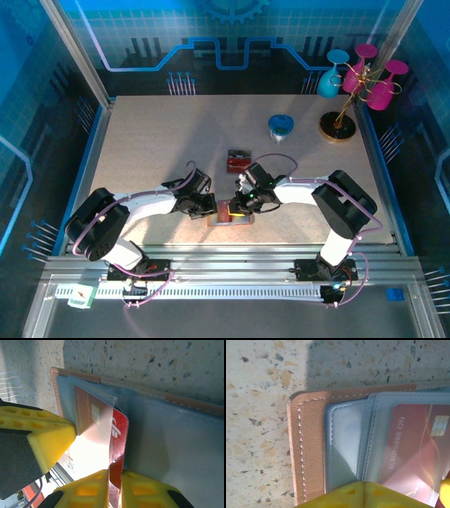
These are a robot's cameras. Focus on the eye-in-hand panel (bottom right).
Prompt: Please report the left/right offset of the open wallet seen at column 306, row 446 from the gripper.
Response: left 2cm

